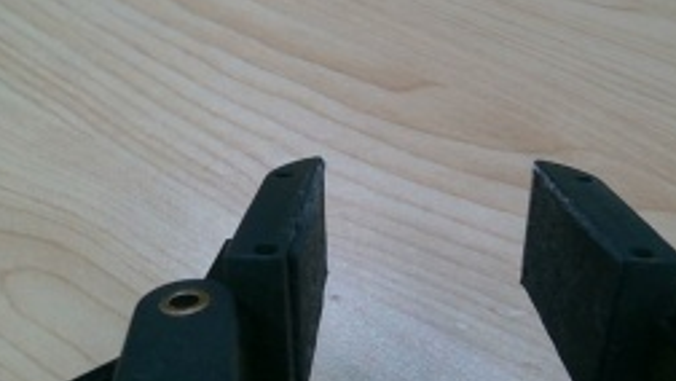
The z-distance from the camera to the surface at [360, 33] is 218 mm.
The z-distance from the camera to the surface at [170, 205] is 164 mm.
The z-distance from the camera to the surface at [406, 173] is 174 mm.
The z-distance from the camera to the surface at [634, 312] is 71 mm.
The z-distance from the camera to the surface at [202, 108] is 189 mm.
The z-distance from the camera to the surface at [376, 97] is 195 mm.
